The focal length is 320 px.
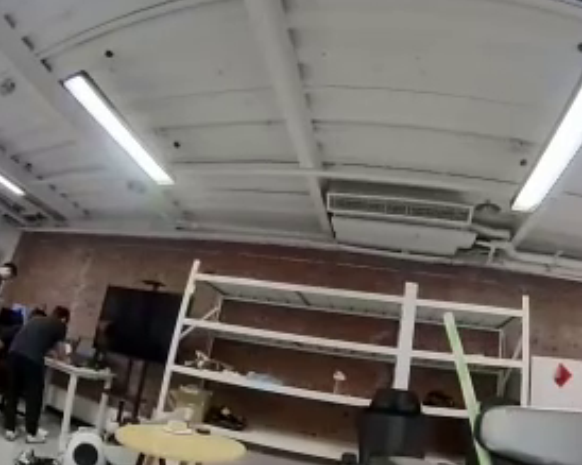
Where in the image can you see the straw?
[464, 370]

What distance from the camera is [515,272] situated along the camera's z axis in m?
2.750

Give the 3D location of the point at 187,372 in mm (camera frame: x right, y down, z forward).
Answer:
(-840, 1056, 2340)

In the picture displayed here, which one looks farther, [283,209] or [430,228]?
[283,209]

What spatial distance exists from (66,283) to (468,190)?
15.765 feet

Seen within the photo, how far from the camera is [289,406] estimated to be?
8.361 ft

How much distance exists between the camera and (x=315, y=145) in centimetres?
248.4

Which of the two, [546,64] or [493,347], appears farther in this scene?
[493,347]

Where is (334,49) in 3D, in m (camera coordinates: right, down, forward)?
(0.214, -1.056, 1.792)

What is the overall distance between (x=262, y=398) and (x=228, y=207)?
2116 mm

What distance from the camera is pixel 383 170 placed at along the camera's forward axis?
8.322ft

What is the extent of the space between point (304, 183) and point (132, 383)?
2.560 meters

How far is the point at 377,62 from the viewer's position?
1789mm

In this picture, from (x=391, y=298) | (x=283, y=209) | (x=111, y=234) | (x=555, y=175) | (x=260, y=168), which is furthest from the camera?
(x=111, y=234)

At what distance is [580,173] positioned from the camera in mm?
1855

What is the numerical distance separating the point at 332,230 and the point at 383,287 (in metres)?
0.776

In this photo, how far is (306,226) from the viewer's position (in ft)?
11.976

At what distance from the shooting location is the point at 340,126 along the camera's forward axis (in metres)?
2.312
